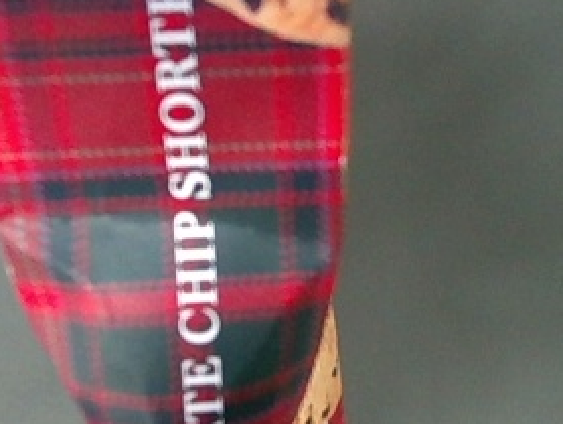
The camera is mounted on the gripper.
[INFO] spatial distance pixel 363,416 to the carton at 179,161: 0.232 m
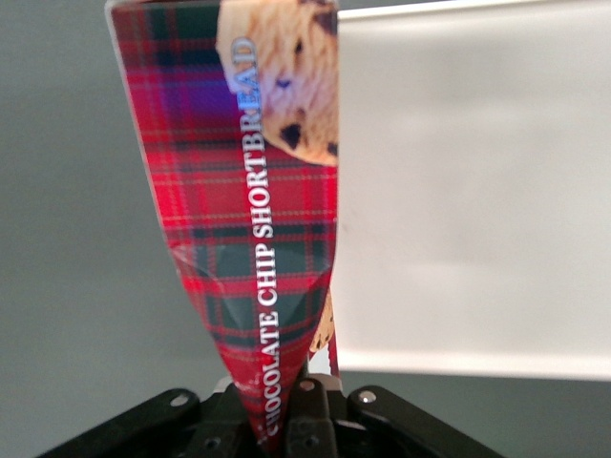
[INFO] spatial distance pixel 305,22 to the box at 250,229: 0.043 m
